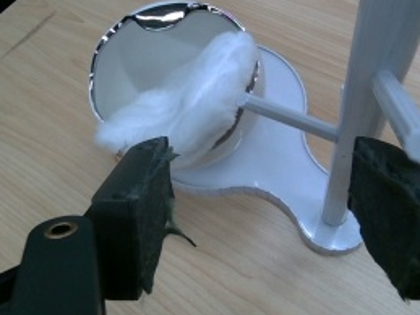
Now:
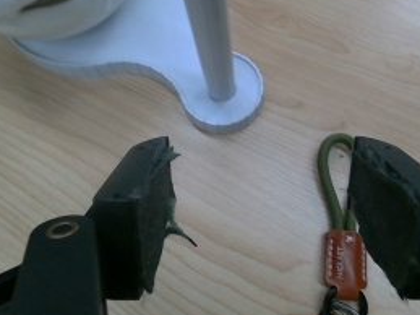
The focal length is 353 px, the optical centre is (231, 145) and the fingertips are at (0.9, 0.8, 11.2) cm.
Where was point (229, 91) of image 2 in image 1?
[342, 218]
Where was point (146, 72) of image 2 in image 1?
[262, 194]
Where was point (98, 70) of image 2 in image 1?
[220, 192]
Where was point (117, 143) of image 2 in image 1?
[237, 259]
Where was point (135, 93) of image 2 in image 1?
[252, 213]
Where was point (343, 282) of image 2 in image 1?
out of view
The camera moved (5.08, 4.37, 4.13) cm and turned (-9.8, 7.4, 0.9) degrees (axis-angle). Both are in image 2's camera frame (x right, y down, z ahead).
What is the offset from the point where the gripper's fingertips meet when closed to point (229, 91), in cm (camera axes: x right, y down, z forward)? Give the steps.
Match in image 1: (342, 218)
Lens distortion: small
With the camera's turn undone = (342, 218) rotated by (9.8, -7.4, -0.9) degrees = (292, 154)
Shift in x = 292 − 229 = 63 px
Pixels from centre = 292 − 231 = 61 px
Depth = (focal length × move right − pixels from centre × move ahead) / shift = (353 × 5.08 − 61 × 4.13) / 63 = (1793.24 − 251.93) / 63 = 1541.31 / 63 = 24.5 cm
Right of the camera = (x − centre x) × depth / focal length = (229 − 231) × 24.5 / 353 = -0.1 cm
Down from the camera = (y − centre y) × depth / focal length = (91 − 145) × 24.5 / 353 = -3.7 cm
From the fingertips = (right, down, depth) − fingertips = (-0.1, -3.7, 24.5) − (0.9, 0.8, 11.2) = (-1.0, -4.5, 13.3) cm
Would closing now pinch that exact spot? no
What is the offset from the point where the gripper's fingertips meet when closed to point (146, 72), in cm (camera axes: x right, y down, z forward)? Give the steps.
Match in image 1: (262, 194)
Lens distortion: small
With the camera's turn undone = (262, 194) rotated by (9.8, -7.4, -0.9) degrees = (216, 133)
Shift in x = 216 − 146 = 70 px
Pixels from centre = 216 − 231 = -15 px
Depth = (focal length × move right − pixels from centre × move ahead) / shift = (353 × 5.08 − (-15) × 4.13) / 70 = (1793.24 − (-61.95)) / 70 = 1855.19 / 70 = 26.5 cm
Right of the camera = (x − centre x) × depth / focal length = (146 − 231) × 26.5 / 353 = -6.4 cm
Down from the camera = (y − centre y) × depth / focal length = (72 − 145) × 26.5 / 353 = -5.5 cm
From the fingertips = (right, down, depth) − fingertips = (-6.4, -5.5, 26.5) − (0.9, 0.8, 11.2) = (-7.3, -6.3, 15.3) cm
Would closing now pinch that exact spot? no
